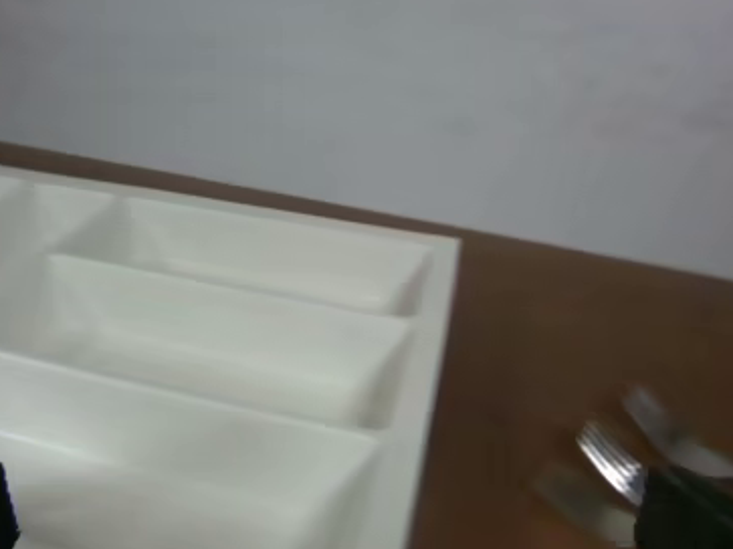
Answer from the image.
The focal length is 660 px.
Operator: Tell me how much more distant pixel (x=271, y=170) is than pixel (x=279, y=247).
[A] 17.3 cm
[B] 35.1 cm
[C] 143.7 cm
[D] 71.0 cm
Robot: A
Operator: Pixel (x=106, y=420) — depth?
[A] 104.9 cm
[B] 57.8 cm
[C] 31.9 cm
[D] 17.6 cm
Robot: C
Operator: Please report the distance between the lens and pixel (x=67, y=1).
[A] 130.6 cm
[B] 63.8 cm
[C] 15.2 cm
[D] 31.2 cm
Robot: B
Operator: Which is farther from the spot the photo was taken from, pixel (x=530, y=376) or pixel (x=372, y=156)?
[A] pixel (x=530, y=376)
[B] pixel (x=372, y=156)
Robot: B
Operator: Depth of pixel (x=538, y=457) from the viewer?
[A] 36.9 cm
[B] 71.1 cm
Robot: A
Operator: Based on this photo, what's the distance between pixel (x=538, y=457) and pixel (x=279, y=247)?
[A] 23.5 cm
[B] 35.7 cm
Robot: A
